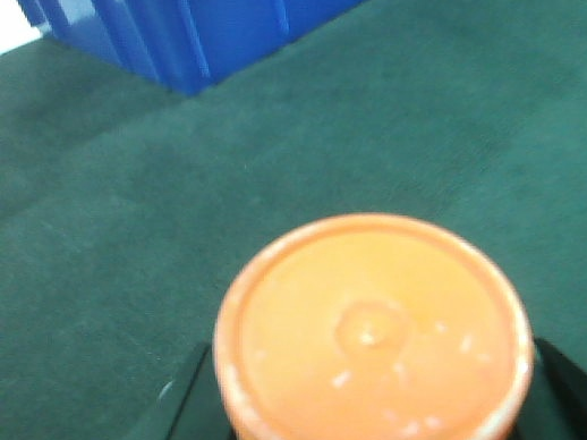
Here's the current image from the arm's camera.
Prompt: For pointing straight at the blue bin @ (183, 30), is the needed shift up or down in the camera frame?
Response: Up.

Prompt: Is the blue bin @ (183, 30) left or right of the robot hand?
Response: Left.

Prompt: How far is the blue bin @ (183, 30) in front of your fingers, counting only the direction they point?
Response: About 39.3 cm.

